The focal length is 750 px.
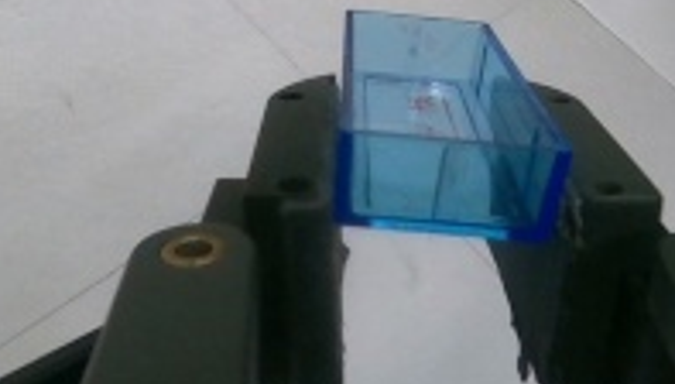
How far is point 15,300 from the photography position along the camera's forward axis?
180 mm

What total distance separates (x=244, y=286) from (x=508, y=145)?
37mm

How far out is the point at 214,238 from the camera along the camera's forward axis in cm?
8.3

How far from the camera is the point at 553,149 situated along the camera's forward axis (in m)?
0.087

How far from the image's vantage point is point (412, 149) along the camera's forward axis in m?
0.089

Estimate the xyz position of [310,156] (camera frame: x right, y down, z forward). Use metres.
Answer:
(-0.003, -0.004, 0.093)

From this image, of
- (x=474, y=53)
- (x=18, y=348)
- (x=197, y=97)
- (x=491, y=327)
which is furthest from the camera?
(x=197, y=97)

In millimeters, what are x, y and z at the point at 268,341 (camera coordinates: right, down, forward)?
(-8, 18, 88)

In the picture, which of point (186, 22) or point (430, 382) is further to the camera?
point (186, 22)

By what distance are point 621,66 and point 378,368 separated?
0.139 meters

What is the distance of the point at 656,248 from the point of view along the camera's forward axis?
8.1cm

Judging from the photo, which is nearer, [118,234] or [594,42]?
[118,234]

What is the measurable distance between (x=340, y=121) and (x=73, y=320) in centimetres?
11.4

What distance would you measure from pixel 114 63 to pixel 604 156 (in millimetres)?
161

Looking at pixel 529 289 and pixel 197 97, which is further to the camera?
pixel 197 97

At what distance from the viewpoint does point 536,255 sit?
98mm

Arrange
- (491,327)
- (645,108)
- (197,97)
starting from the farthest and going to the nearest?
(645,108), (197,97), (491,327)

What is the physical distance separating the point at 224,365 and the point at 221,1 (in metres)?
0.190

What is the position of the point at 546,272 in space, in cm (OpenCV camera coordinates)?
(2.7, 1.0, 9.4)

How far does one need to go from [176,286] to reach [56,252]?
125mm

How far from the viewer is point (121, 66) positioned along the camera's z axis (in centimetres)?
21.8

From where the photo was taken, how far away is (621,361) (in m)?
0.091

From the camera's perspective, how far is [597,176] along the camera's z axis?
0.298ft
